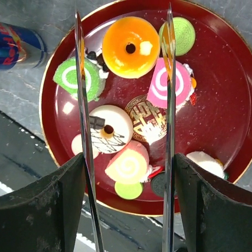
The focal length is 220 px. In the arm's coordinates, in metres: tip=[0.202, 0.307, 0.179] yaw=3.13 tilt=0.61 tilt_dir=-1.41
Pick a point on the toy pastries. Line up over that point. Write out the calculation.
Toy pastries: at (109, 129)
Going straight down, the gripper lands at: (143, 112)
Offset right in the image ≈ -0.049 m
Offset up in the image ≈ -0.024 m
Image right, in the arm's axes = (cos(yaw), sin(yaw)) = (cos(3.13), sin(3.13)) = (-1.000, 0.012)
Image up, in the arm's axes = (-sin(yaw), cos(yaw)) = (-0.012, -1.000)
Move = offset right · image right + offset up · image up = -0.049 · (-1.000, 0.012) + (-0.024) · (-0.012, -1.000) = (0.049, 0.023) m
Target = tip + move = (0.202, 0.307) + (0.049, 0.023) = (0.251, 0.330) m
Length of the move = √(0.049² + 0.023²) = 0.054 m
Lined up to begin with (within 0.02 m)? 0.054 ≥ 0.02, so no
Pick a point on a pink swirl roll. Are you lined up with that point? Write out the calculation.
Pink swirl roll: at (180, 88)
Going straight down, the gripper lands at: (143, 112)
Offset right in the image ≈ 0.046 m
Offset up in the image ≈ 0.038 m
Image right, in the arm's axes = (cos(yaw), sin(yaw)) = (cos(3.13), sin(3.13)) = (-1.000, 0.012)
Image up, in the arm's axes = (-sin(yaw), cos(yaw)) = (-0.012, -1.000)
Move = offset right · image right + offset up · image up = 0.046 · (-1.000, 0.012) + 0.038 · (-0.012, -1.000) = (-0.046, -0.037) m
Target = tip + move = (0.202, 0.307) + (-0.046, -0.037) = (0.156, 0.270) m
Length of the move = √((-0.046)² + (-0.037)²) = 0.059 m
Lined up (within 0.02 m)? 0.059 ≥ 0.02, so no
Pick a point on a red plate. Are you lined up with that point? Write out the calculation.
Red plate: at (232, 109)
Going straight down, the gripper lands at: (143, 112)
Offset right in the image ≈ 0.121 m
Offset up in the image ≈ 0.005 m
Image right, in the arm's axes = (cos(yaw), sin(yaw)) = (cos(3.13), sin(3.13)) = (-1.000, 0.012)
Image up, in the arm's axes = (-sin(yaw), cos(yaw)) = (-0.012, -1.000)
Move = offset right · image right + offset up · image up = 0.121 · (-1.000, 0.012) + 0.005 · (-0.012, -1.000) = (-0.121, -0.004) m
Target = tip + move = (0.202, 0.307) + (-0.121, -0.004) = (0.081, 0.303) m
Length of the move = √((-0.121)² + (-0.004)²) = 0.121 m
Lined up (within 0.02 m)? 0.121 ≥ 0.02, so no
